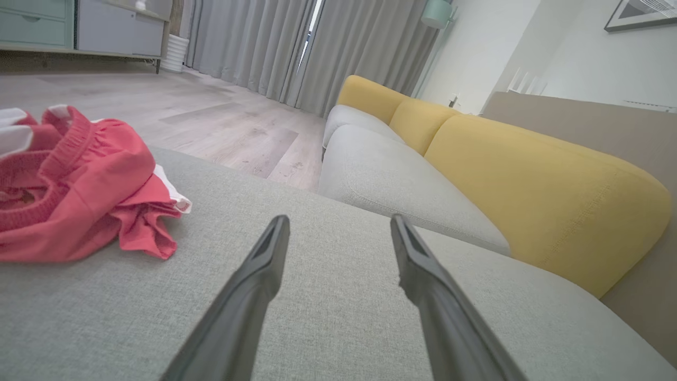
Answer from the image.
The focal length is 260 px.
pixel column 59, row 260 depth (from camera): 7.1 inches
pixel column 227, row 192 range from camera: 14.3 inches
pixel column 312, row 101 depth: 141.6 inches
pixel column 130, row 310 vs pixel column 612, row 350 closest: pixel column 130, row 310
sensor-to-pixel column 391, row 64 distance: 134.7 inches
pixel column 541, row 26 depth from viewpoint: 62.3 inches
